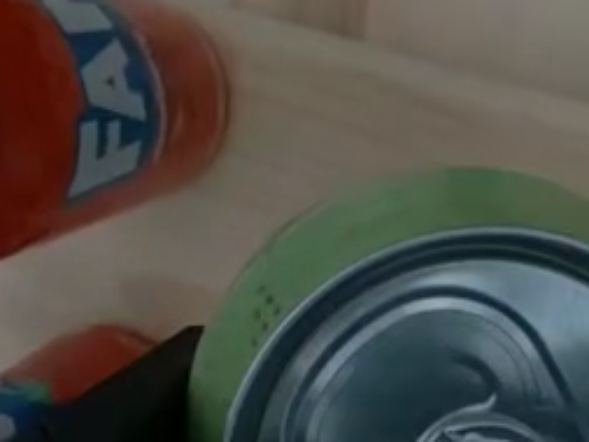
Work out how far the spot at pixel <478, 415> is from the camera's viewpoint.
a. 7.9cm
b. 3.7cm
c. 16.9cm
a
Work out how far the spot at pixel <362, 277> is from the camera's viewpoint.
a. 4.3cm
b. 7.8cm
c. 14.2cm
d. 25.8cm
b
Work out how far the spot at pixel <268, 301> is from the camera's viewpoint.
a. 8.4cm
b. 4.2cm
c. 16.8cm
a
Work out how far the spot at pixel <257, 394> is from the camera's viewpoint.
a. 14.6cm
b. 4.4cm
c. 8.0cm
c
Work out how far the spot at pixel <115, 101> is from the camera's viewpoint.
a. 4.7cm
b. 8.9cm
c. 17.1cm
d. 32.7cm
c
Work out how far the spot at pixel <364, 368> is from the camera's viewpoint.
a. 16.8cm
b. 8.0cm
b
